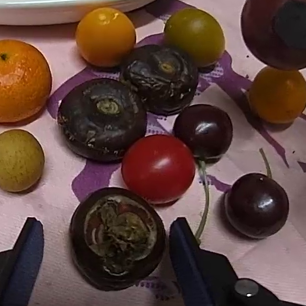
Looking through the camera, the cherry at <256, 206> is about 129mm away.
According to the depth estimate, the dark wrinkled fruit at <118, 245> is 110mm from the camera.
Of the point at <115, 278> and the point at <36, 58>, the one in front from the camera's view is the point at <115, 278>.
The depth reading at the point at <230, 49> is 230mm.
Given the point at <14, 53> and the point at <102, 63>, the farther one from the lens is the point at <102, 63>.
